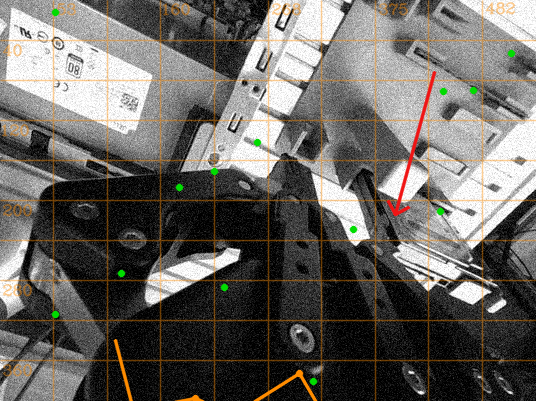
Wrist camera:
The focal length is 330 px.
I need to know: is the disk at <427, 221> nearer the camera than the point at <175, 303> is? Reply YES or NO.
NO

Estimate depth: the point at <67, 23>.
7 inches

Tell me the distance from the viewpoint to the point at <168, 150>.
8 inches

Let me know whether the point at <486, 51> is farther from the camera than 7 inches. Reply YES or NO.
YES

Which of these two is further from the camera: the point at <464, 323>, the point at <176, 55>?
the point at <464, 323>

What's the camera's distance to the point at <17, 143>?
8 inches

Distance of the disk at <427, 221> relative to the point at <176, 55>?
10 inches

